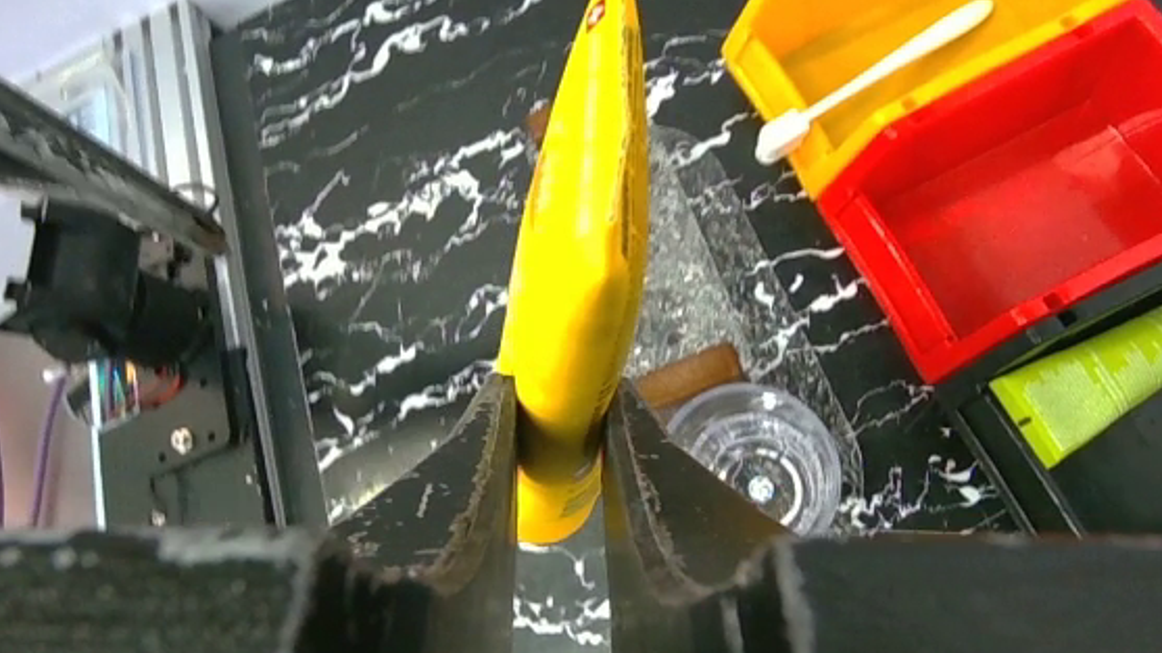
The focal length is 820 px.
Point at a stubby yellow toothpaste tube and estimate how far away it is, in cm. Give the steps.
Pixel: (578, 263)
Endpoints: (527, 210), (647, 229)
Apparent span = sqrt((647 - 527)**2 + (229 - 210)**2) = 121 px
Real span ~ 1.4 cm
Depth = focal length * real span / apparent span = 820 * 1.4 / 121 = 9.5 cm
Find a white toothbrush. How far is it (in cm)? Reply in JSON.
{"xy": [779, 136], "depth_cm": 45.5}
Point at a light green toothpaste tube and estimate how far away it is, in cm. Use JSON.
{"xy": [1064, 397], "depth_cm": 38.6}
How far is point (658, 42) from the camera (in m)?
0.56
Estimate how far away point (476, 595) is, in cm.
6.5
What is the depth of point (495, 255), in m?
0.55
